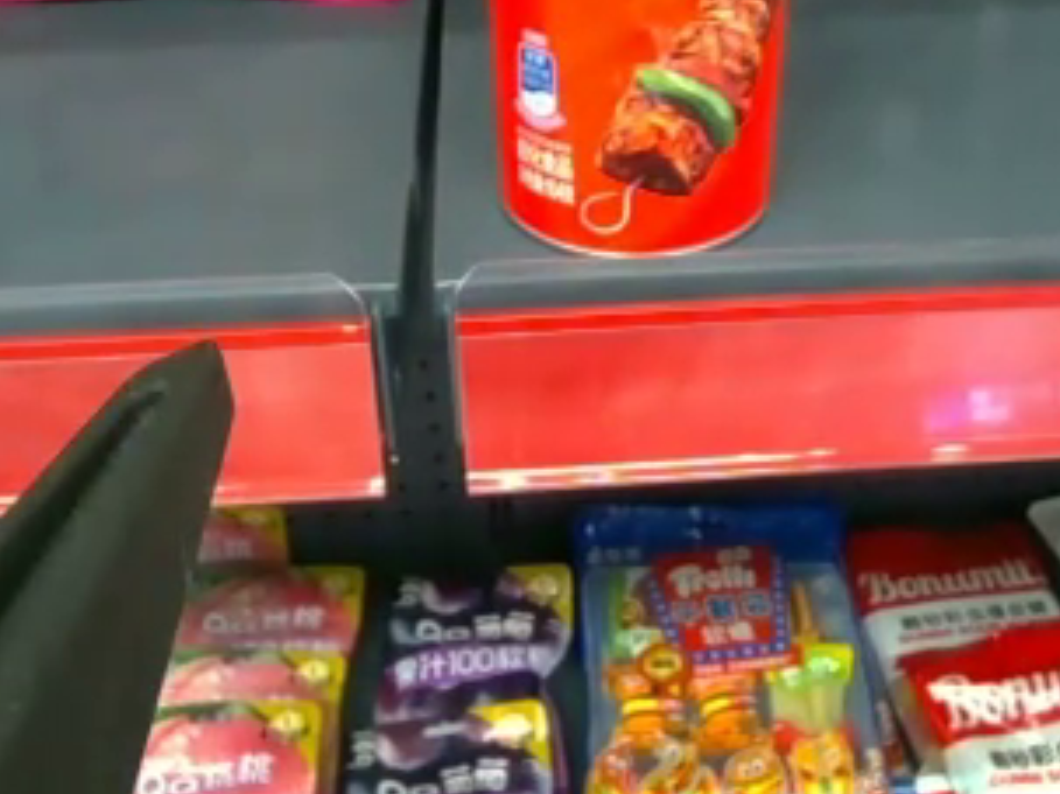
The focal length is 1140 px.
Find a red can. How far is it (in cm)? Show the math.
Location: (631, 1)
Edges: (495, 22), (785, 22)
Size in the image = 785 − 495 = 290 px
Physical size ≈ 6.0 cm
Depth = focal length × physical size ÷ size in the image = 1140 × 6.0 ÷ 290 = 23.6 cm
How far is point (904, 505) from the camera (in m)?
0.731
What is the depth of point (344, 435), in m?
0.253
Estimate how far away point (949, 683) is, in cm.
61.6
